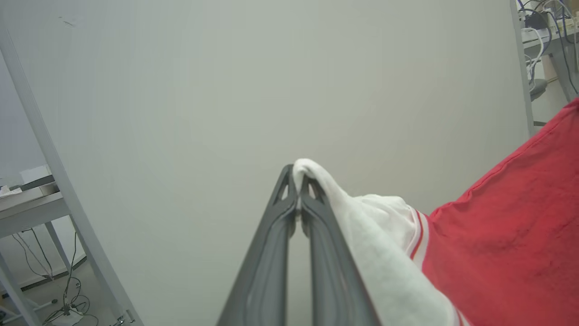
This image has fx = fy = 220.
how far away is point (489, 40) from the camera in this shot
53.1 centimeters
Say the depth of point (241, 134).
42.4 centimeters
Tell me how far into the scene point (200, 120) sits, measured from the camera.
40.3 centimeters
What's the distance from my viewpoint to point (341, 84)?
45.2 centimeters
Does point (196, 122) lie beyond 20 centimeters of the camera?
Yes
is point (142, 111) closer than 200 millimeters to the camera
No
